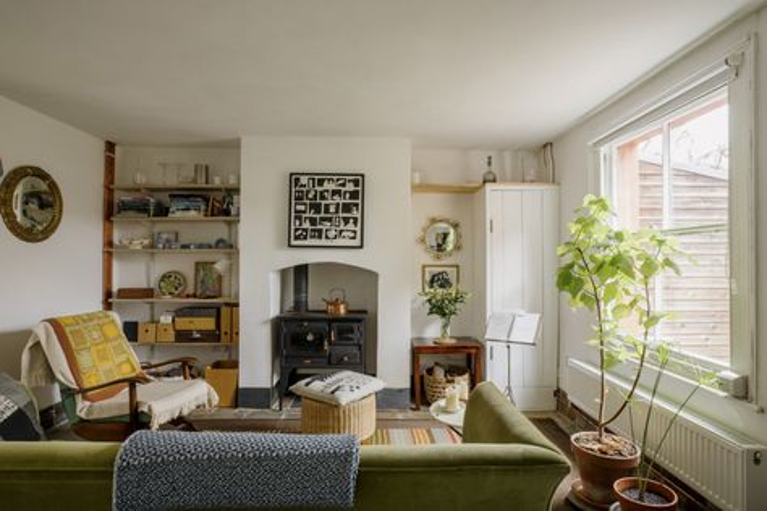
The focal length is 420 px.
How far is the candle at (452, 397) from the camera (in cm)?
260.7
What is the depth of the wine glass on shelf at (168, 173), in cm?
427.0
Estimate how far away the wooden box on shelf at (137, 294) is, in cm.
414.5
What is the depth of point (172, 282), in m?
4.262
